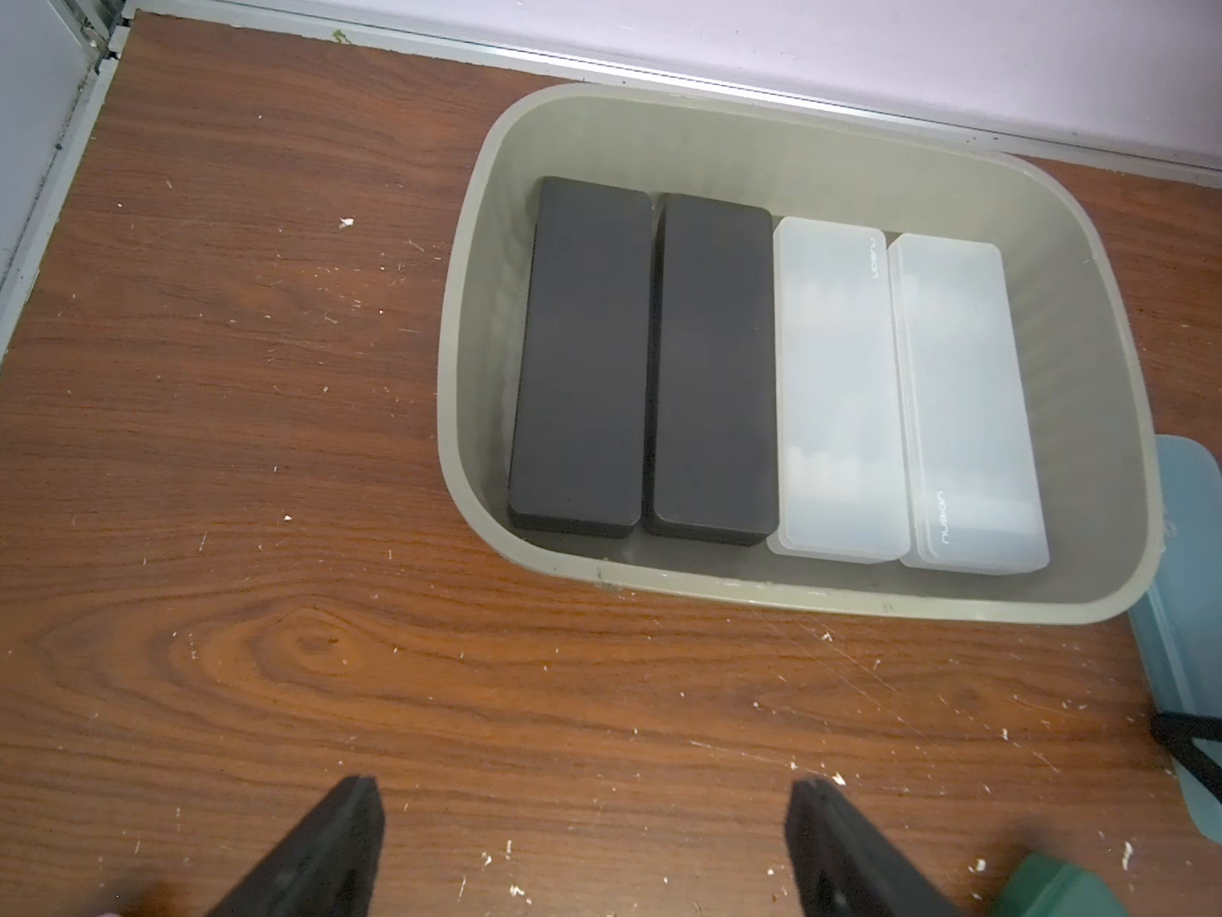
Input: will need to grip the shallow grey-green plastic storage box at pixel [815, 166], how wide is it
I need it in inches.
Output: 14.4
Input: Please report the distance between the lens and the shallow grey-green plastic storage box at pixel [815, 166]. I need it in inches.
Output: 12.3
